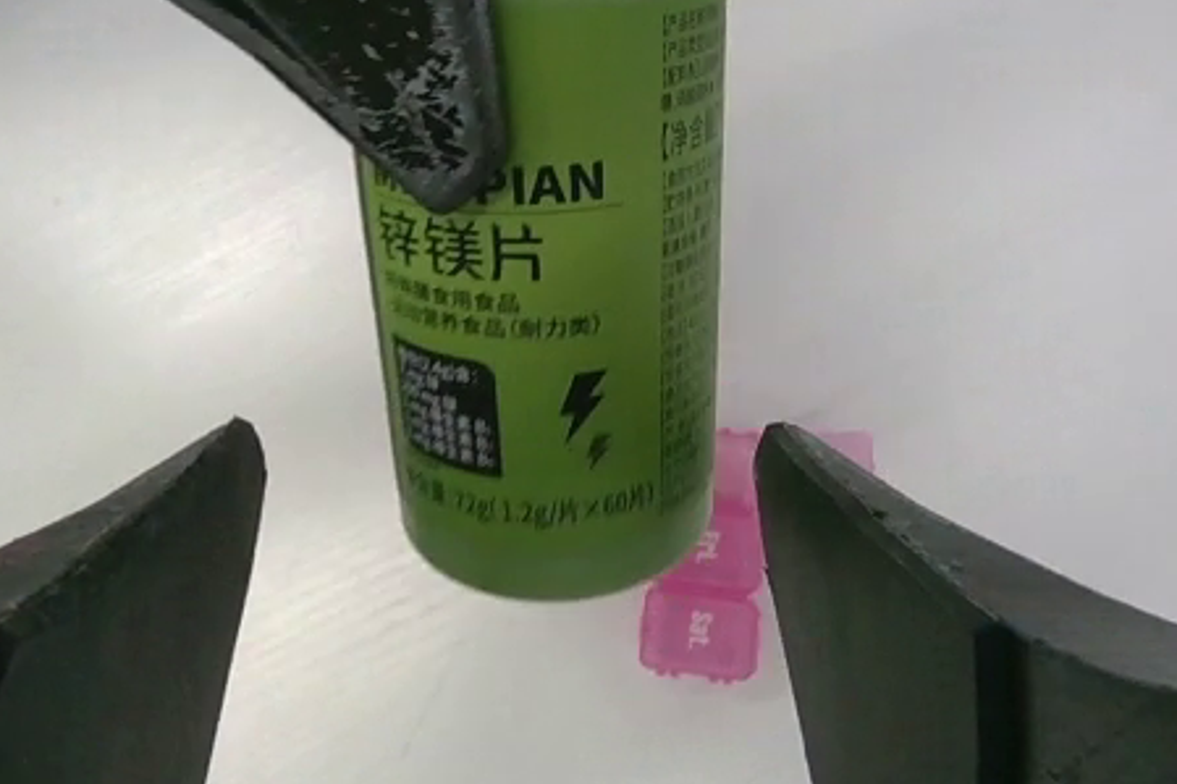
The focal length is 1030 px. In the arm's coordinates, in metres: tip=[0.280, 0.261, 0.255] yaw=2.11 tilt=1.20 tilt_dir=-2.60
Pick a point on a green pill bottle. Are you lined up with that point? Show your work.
Green pill bottle: at (546, 313)
Spot straight below the gripper: (511, 449)
Gap right in the picture ≈ 0.005 m
Gap up in the picture ≈ 0.010 m
Picture right, in the arm's axes = (cos(yaw), sin(yaw)) = (cos(2.11), sin(2.11)) = (-0.513, 0.858)
Picture up, in the arm's axes = (-sin(yaw), cos(yaw)) = (-0.858, -0.513)
Move = gap right × picture right + gap up × picture up = 0.005 × (-0.513, 0.858) + 0.010 × (-0.858, -0.513) = (-0.011, -0.001) m
New position = tip + move = (0.280, 0.261) + (-0.011, -0.001) = (0.269, 0.260) m
Length of the move = √((-0.011)² + (-0.001)²) = 0.011 m
Lined up (within 0.02 m)? 0.011 < 0.02, so yes
